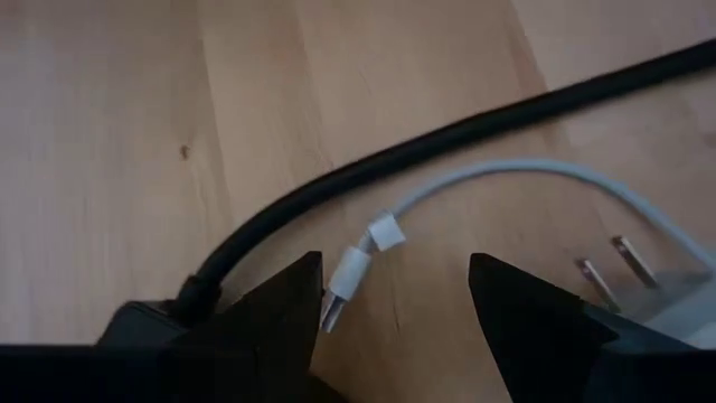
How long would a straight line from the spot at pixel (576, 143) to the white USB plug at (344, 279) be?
10.2 centimeters
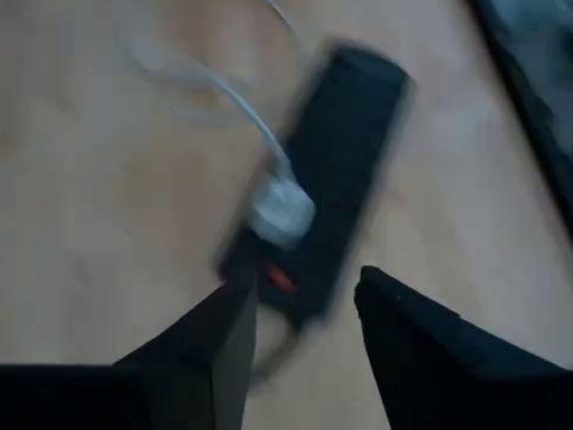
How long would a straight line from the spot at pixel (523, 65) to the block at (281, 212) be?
37.0 centimeters
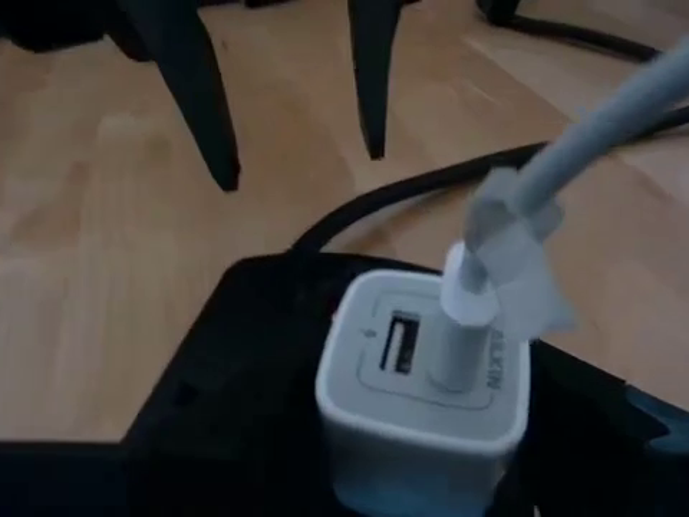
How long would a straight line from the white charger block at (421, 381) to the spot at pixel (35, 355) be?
16.1 centimeters
